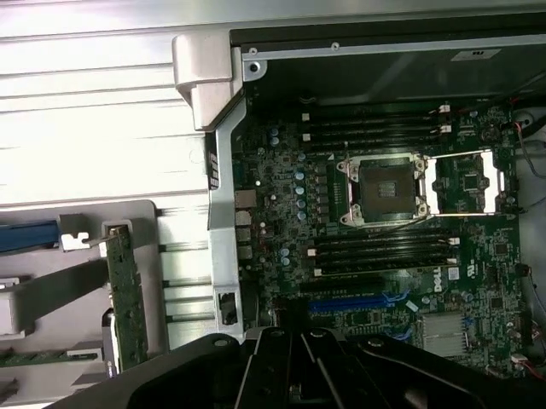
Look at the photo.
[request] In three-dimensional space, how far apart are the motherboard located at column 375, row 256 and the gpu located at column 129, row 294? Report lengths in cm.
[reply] Looks like 24.9 centimetres.
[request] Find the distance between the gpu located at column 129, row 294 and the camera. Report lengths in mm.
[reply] Depth: 316 millimetres.
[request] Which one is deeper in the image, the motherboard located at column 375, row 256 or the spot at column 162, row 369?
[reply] The motherboard located at column 375, row 256.
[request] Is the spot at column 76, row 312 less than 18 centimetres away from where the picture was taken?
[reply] no
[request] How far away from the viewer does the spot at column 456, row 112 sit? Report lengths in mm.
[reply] 342 millimetres, roughly.
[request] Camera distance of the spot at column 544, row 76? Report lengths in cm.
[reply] About 27.3 centimetres from the camera.
